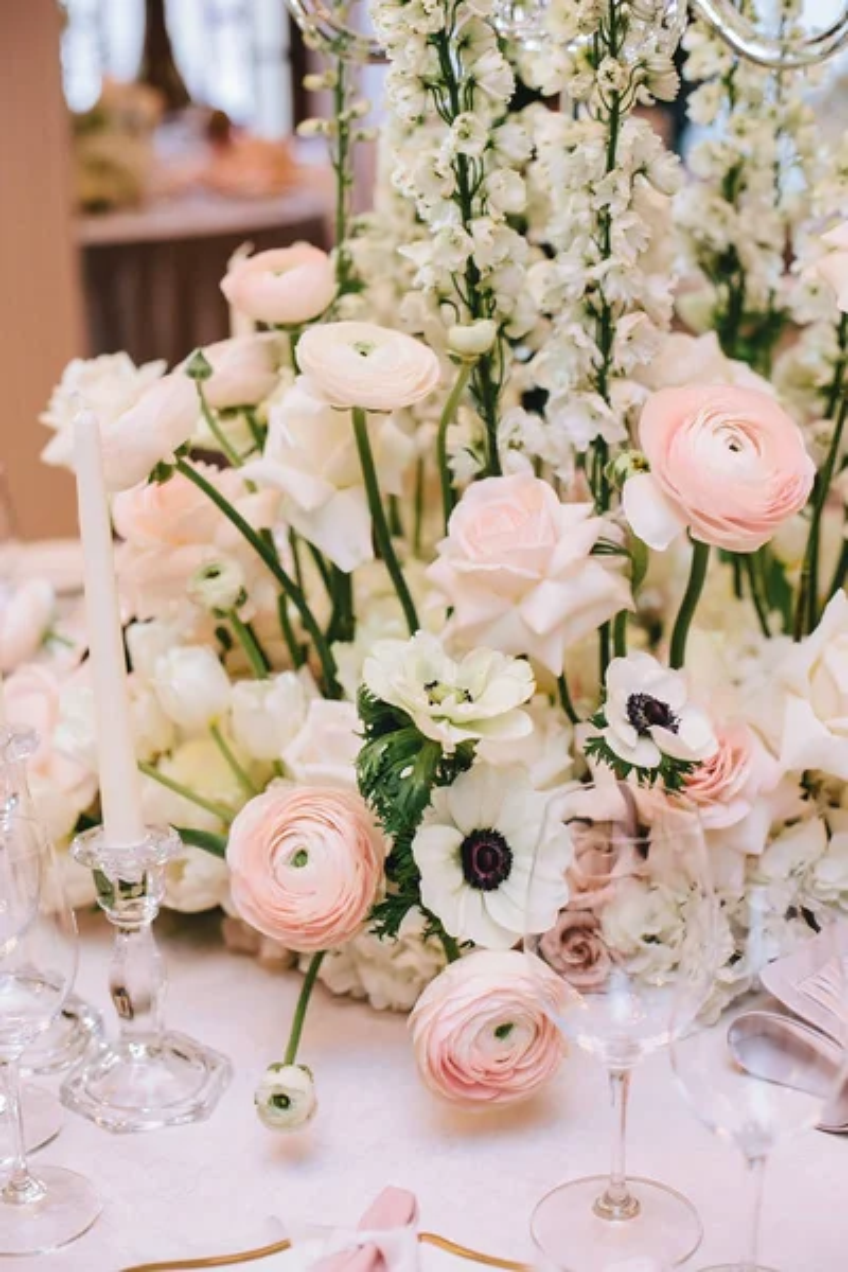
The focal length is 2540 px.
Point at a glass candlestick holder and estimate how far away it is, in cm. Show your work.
Pixel: (138, 997)
Opposite edges: (126, 846), (151, 1128)
Apparent span = sqrt((151 - 126)**2 + (1128 - 846)**2) = 283 px
Physical span ~ 14.5 cm
Distance = focal length * physical span / apparent span = 2540 * 14.5 / 283 = 130.1 cm
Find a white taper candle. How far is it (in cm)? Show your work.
Pixel: (104, 645)
Opposite edges: (83, 412), (126, 844)
Apparent span = sqrt((126 - 83)**2 + (844 - 412)**2) = 434 px
Physical span ~ 21.6 cm
Distance = focal length * physical span / apparent span = 2540 * 21.6 / 434 = 126.4 cm
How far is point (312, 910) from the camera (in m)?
1.28
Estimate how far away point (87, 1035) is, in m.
1.36
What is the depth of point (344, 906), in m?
1.28
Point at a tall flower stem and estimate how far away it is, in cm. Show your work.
Pixel: (274, 571)
Opposite edges: (185, 461), (338, 696)
Apparent span = sqrt((338 - 185)**2 + (696 - 461)**2) = 280 px
Physical span ~ 15.7 cm
Distance = focal length * physical span / apparent span = 2540 * 15.7 / 280 = 142.4 cm
